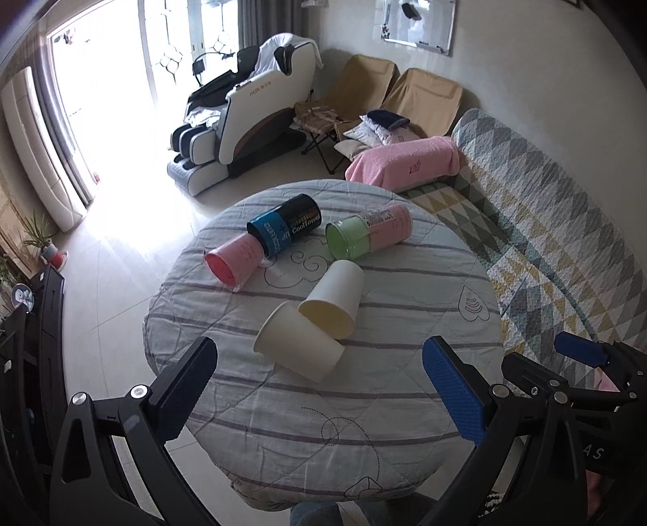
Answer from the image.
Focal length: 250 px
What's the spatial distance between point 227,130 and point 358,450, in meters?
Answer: ~1.697 meters
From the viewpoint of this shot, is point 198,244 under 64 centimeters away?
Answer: Yes
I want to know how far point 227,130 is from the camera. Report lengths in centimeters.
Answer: ~136.6 centimeters
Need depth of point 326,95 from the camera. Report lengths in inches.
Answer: ~70.4 inches
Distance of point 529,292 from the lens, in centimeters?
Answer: ~74.4 centimeters
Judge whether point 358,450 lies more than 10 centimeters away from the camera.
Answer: Yes
